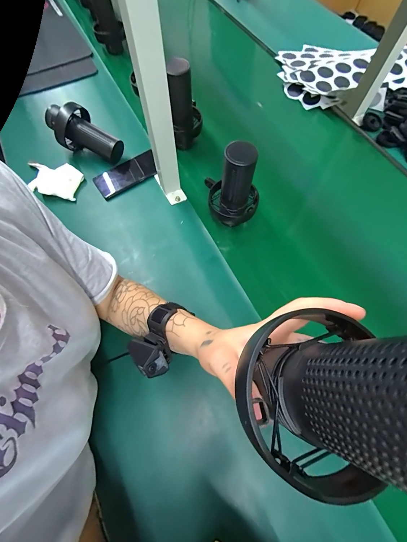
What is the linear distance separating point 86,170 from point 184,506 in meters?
0.673

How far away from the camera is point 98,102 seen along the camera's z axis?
72.9 cm

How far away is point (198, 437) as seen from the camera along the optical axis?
38.7 centimetres

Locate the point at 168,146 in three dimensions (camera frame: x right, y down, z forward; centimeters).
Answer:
(-6.4, -23.0, 44.9)

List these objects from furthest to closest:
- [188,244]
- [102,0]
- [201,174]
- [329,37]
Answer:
[329,37] > [102,0] > [201,174] > [188,244]

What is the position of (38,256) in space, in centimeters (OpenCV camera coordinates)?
(-16.1, -1.4, 23.9)

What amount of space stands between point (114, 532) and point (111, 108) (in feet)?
3.022

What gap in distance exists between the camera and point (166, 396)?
41.6 cm

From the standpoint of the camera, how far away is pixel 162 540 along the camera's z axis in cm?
31.1

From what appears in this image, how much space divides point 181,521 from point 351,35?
4.499 feet

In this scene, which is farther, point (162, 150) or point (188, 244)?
point (188, 244)

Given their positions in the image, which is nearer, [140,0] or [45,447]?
[45,447]

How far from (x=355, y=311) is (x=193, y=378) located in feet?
1.111

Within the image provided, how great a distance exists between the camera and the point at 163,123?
40.8 centimetres

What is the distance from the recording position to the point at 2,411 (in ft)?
0.588

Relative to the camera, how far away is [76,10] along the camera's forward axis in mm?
855

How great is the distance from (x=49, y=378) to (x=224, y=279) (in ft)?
1.058

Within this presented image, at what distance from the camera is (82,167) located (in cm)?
58.8

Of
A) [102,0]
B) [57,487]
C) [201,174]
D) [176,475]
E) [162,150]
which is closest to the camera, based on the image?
[57,487]

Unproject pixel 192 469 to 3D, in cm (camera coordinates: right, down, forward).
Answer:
(-1.7, 29.5, 36.3)

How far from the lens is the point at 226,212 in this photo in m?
0.484

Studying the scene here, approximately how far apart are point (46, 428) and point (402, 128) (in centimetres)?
88.1

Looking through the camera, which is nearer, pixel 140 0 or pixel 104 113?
pixel 140 0
